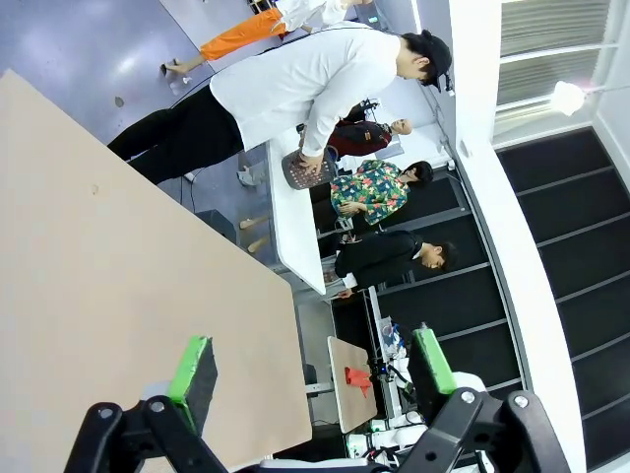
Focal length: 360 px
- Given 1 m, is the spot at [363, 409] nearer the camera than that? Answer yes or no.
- No
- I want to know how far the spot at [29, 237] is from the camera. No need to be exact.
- Roughly 0.38 m
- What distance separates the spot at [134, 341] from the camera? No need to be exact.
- Roughly 0.54 m
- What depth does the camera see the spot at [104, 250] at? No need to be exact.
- Roughly 0.53 m
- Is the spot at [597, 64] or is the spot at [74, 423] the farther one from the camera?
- The spot at [597, 64]
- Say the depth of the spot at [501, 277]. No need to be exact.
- Roughly 4.10 m
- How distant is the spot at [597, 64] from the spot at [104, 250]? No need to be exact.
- Roughly 5.24 m
